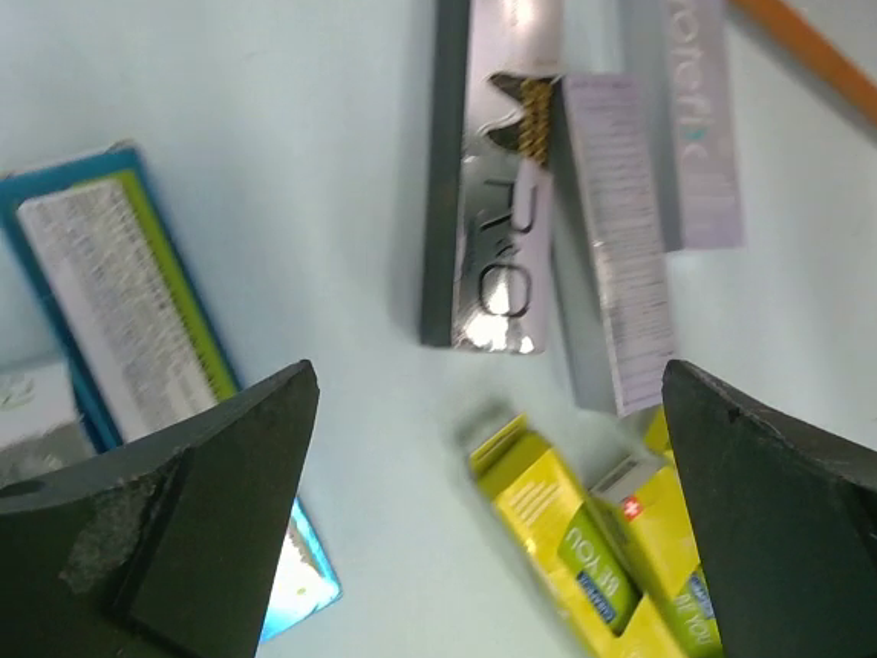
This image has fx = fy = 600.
If the gripper's fingertips can travel only 9 in, is the blue carton located at 124,302 out of reach?
Answer:
no
Is the yellow cartons located at 576,537 at a distance of more than 4 in from the gripper's fingertips, in a straight line?
Answer:
yes
the spot where the silver cartons located at 493,224 is: what camera-relative move (left/right, up/down, forward/back) gets the blue carton located at 124,302 there?
Answer:
right by 5.0 in; up by 1.3 in; forward by 2.2 in
